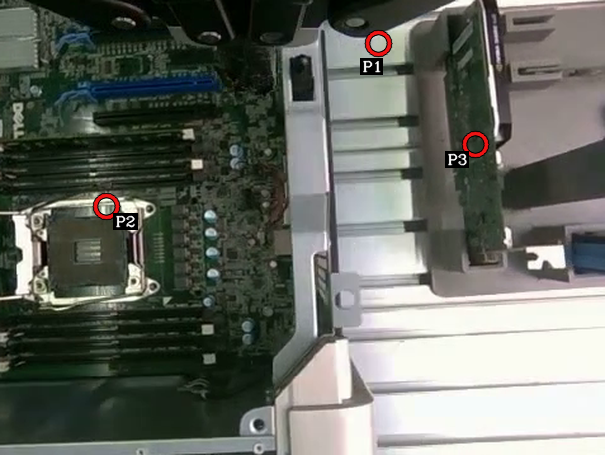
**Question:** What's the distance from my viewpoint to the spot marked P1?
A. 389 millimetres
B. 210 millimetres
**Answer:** A. 389 millimetres

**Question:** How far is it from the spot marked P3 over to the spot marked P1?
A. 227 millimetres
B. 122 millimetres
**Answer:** B. 122 millimetres

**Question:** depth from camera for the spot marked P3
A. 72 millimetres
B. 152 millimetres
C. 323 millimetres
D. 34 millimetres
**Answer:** C. 323 millimetres

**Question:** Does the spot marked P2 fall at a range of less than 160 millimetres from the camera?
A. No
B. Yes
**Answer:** A. No

